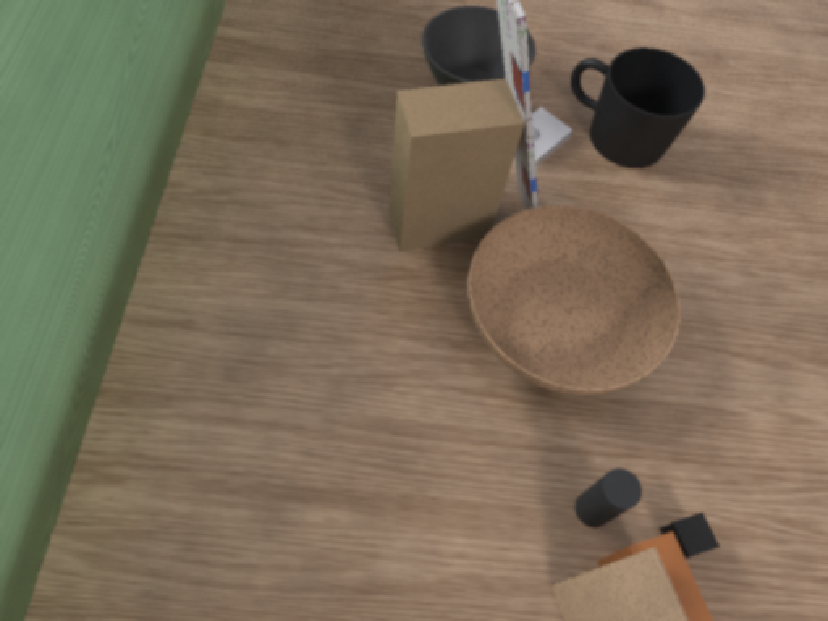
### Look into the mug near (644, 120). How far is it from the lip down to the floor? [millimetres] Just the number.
75

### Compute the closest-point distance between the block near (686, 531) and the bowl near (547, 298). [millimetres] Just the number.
103

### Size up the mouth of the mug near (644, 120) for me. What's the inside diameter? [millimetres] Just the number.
90

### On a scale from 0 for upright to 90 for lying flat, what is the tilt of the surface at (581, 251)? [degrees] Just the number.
59

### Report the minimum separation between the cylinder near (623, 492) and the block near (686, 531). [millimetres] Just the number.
38

